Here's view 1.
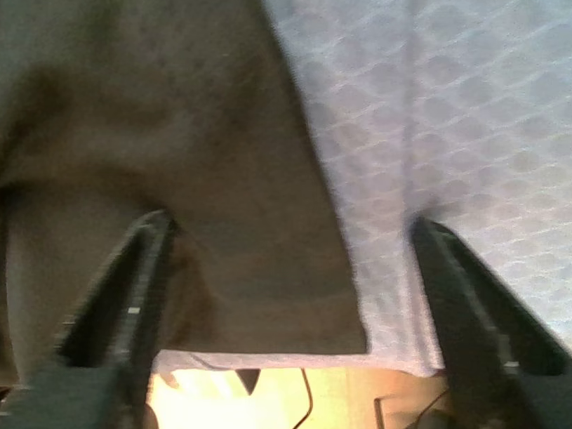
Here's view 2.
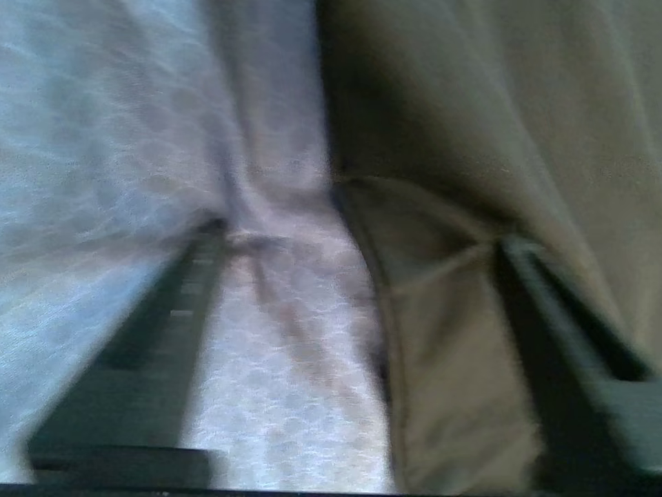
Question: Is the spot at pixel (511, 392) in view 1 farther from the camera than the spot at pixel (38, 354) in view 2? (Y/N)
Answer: N

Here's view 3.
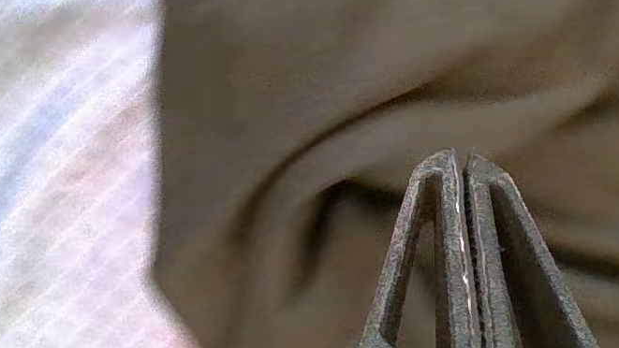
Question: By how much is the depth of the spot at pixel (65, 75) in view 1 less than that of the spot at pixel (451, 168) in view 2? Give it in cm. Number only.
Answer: 5.1

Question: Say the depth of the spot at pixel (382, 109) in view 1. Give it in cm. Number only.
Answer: 9.8

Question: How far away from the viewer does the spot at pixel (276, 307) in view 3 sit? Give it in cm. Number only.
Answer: 17.9

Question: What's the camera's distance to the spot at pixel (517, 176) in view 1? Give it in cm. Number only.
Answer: 10.7

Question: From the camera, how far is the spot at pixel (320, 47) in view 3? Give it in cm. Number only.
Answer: 17.9

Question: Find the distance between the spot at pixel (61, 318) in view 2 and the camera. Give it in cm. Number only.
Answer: 9.7

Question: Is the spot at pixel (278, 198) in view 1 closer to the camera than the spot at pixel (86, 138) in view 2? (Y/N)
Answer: N

